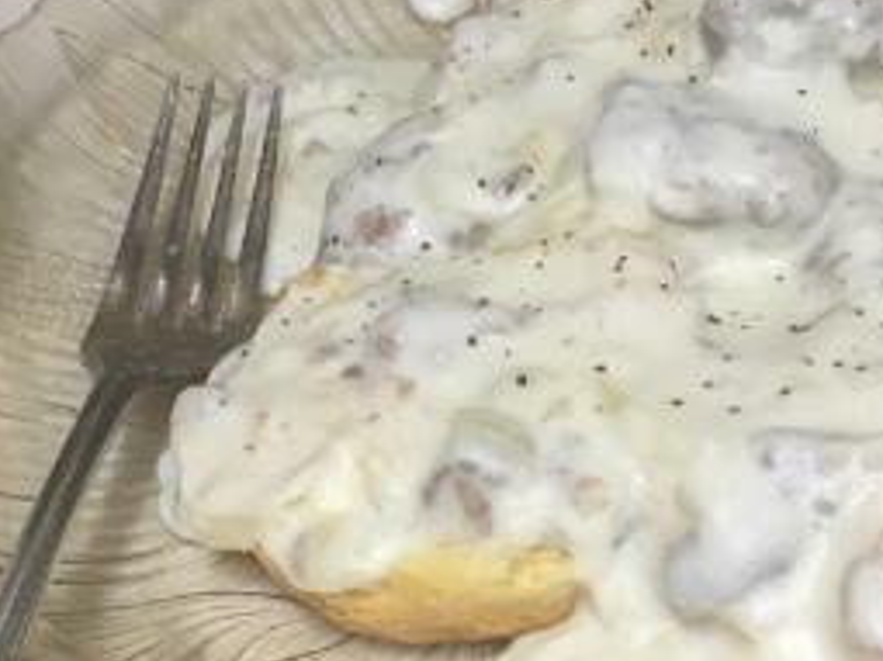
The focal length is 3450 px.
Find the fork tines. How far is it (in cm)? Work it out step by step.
Location: (188, 226)
Opposite edges: (161, 320), (244, 88)
Size in the image = √((244 - 161)² + (320 - 88)²) = 246 px
Physical size ≈ 4.5 cm
Distance from the camera = focal length · physical size / size in the image = 3450 · 4.5 / 246 = 63.1 cm
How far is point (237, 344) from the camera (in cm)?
61.6
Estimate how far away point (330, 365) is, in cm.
59.6
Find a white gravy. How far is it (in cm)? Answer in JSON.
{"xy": [829, 385], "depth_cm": 58.8}
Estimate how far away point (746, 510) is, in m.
0.56
